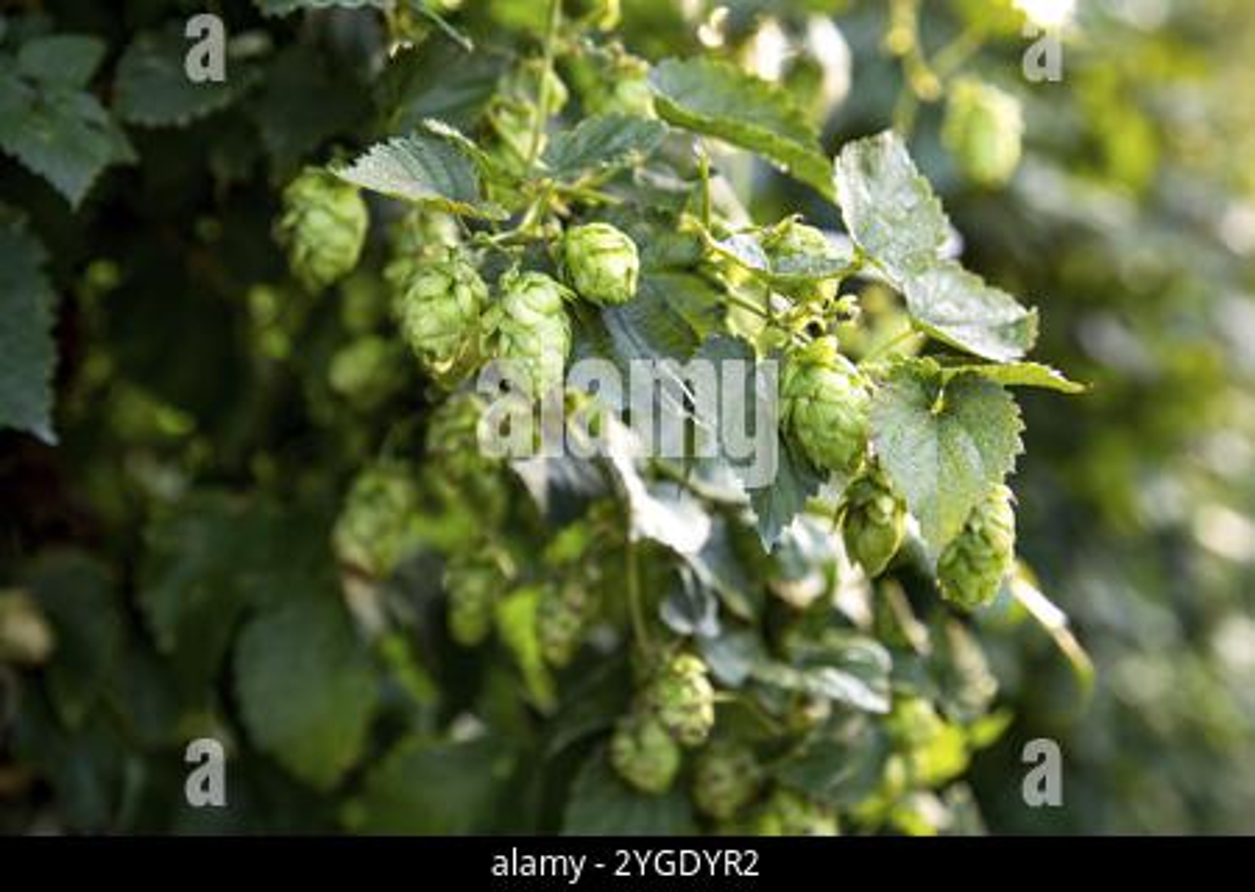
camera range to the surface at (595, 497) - 79.7 centimeters
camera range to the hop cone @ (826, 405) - 66.5 centimeters
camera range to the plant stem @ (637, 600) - 79.8 centimeters
